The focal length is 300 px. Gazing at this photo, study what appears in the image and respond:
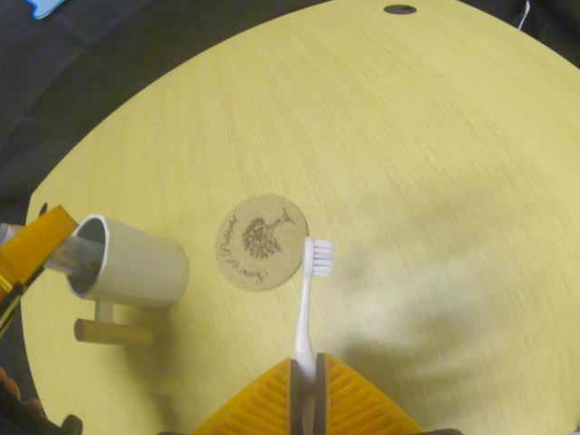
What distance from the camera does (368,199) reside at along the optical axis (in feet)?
0.792

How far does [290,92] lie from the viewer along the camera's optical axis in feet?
1.109

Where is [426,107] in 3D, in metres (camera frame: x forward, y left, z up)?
(0.272, -0.137, 0.135)

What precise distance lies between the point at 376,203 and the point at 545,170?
0.174 metres

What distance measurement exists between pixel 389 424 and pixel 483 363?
13.6cm

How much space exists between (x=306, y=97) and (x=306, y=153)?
97 mm

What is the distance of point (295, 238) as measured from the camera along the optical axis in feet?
0.800

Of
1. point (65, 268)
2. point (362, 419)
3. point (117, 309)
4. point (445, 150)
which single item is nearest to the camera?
point (362, 419)

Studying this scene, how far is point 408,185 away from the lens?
0.773ft

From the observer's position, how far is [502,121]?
0.238 meters

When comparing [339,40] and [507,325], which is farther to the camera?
[339,40]

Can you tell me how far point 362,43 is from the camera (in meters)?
0.358

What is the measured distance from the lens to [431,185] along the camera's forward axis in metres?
0.229

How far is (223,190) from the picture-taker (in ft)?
0.976

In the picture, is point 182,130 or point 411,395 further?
point 182,130

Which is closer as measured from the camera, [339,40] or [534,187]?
[534,187]

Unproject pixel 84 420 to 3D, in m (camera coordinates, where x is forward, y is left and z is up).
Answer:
(0.250, 0.301, -0.303)

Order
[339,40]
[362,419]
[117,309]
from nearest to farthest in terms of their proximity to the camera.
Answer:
[362,419]
[117,309]
[339,40]

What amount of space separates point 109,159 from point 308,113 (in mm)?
358

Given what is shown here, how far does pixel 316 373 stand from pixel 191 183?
26.5 centimetres

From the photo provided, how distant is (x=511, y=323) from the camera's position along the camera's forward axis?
6.39 inches

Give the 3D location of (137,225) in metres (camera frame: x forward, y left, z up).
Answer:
(0.330, 0.182, -0.004)

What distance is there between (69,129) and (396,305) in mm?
807
